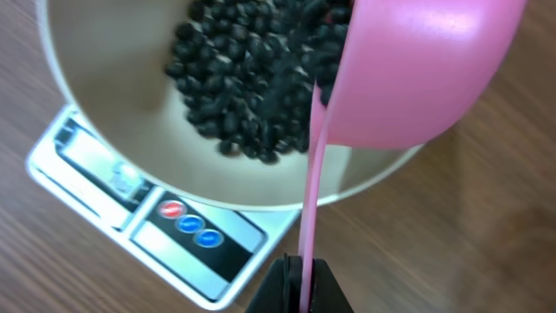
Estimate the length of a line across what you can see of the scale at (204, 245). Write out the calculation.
True span ≈ 15.3 cm
Edge pixels: (56, 117), (259, 266)
Apparent span = √((259 − 56)² + (266 − 117)²) = 252 px
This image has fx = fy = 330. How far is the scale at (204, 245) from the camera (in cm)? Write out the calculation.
Depth = focal length × true span ÷ apparent span = 330 × 15.3 ÷ 252 = 20.0 cm
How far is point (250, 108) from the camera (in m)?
0.180
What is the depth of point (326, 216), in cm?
22.5
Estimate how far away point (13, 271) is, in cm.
20.8
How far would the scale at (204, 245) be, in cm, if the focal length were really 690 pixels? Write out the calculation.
Depth = focal length × true span ÷ apparent span = 690 × 15.3 ÷ 252 = 41.9 cm
